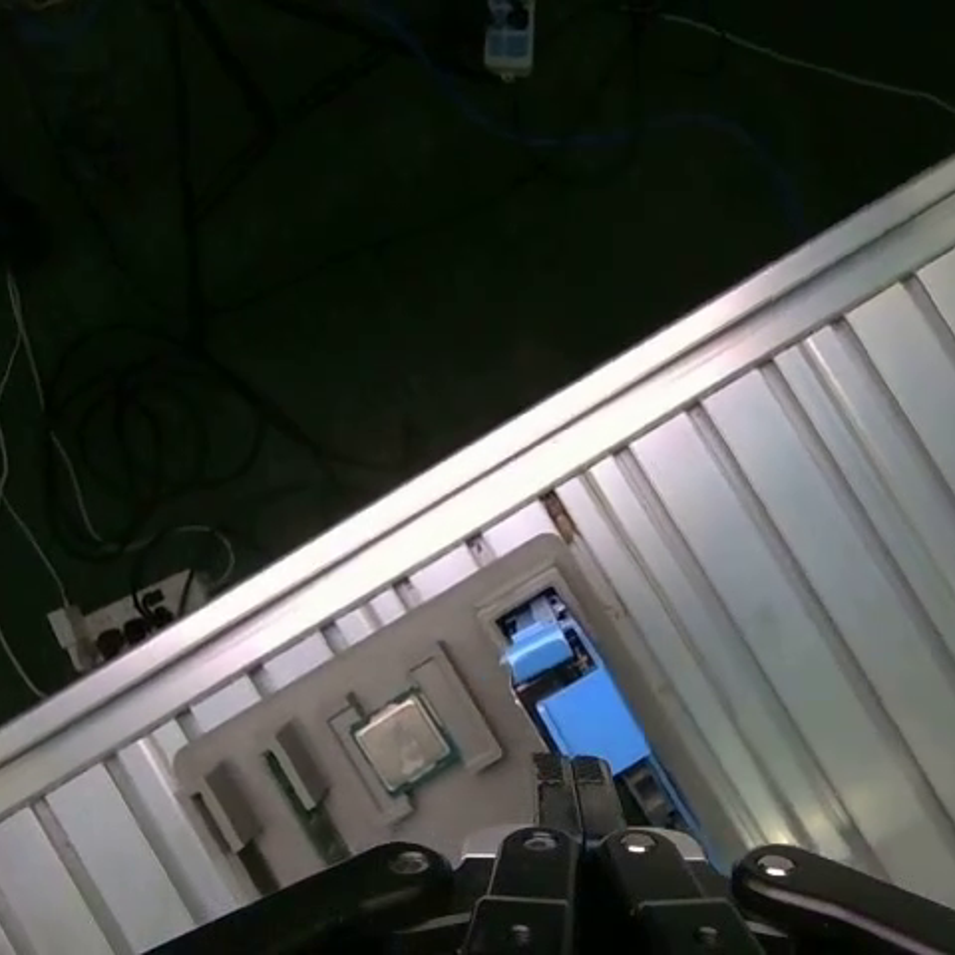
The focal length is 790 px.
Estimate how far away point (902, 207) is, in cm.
36.7
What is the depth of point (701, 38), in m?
1.213
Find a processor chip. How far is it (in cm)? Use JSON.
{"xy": [404, 745], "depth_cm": 34.5}
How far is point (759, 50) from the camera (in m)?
1.213
